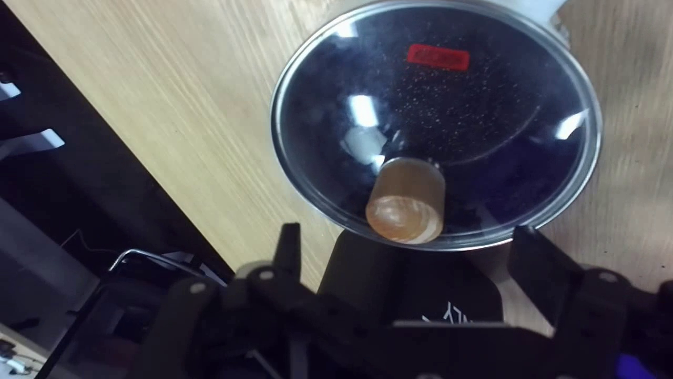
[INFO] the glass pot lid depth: 16 centimetres.
